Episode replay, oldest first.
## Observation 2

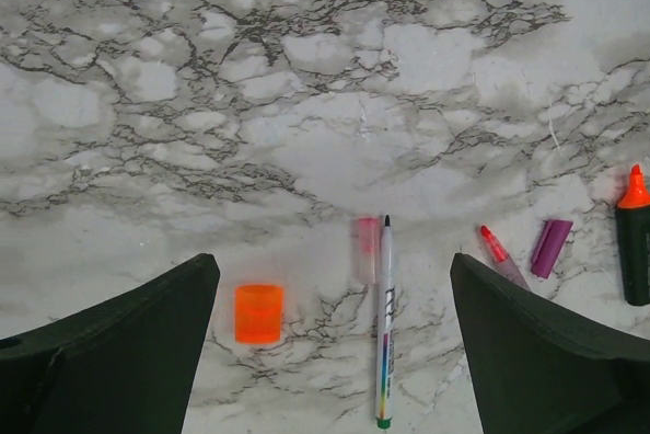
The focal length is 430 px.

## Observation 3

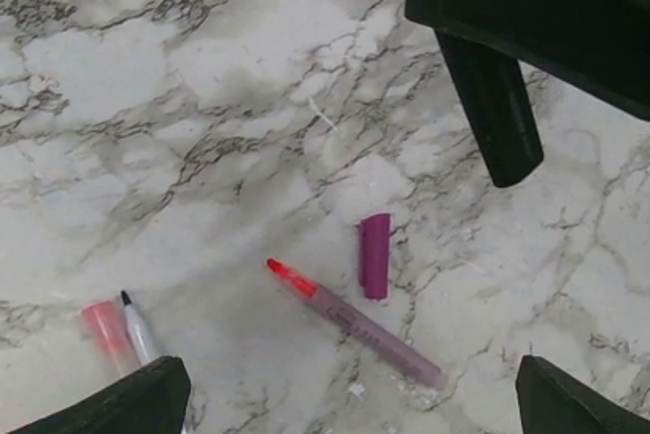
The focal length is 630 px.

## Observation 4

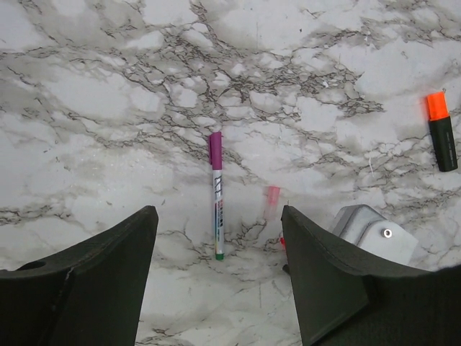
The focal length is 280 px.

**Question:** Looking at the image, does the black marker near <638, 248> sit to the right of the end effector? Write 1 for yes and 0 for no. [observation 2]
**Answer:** 1

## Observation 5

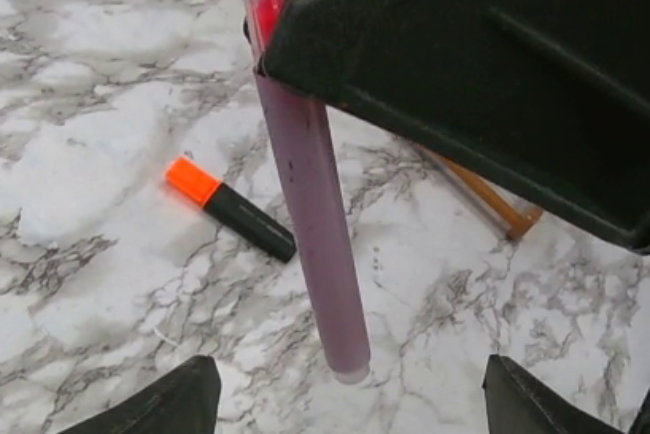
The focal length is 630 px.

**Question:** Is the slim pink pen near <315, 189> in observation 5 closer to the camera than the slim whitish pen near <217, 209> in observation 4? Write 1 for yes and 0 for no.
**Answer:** 1

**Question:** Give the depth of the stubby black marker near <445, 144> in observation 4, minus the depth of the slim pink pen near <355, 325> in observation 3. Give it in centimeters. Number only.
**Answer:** 8.0

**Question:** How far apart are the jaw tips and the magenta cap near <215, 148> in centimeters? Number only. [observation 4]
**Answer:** 16.9

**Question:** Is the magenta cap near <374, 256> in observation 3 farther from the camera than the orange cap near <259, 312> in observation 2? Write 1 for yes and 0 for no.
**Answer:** 1

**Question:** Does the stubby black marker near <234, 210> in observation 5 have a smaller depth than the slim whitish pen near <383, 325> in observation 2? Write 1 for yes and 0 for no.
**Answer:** 0

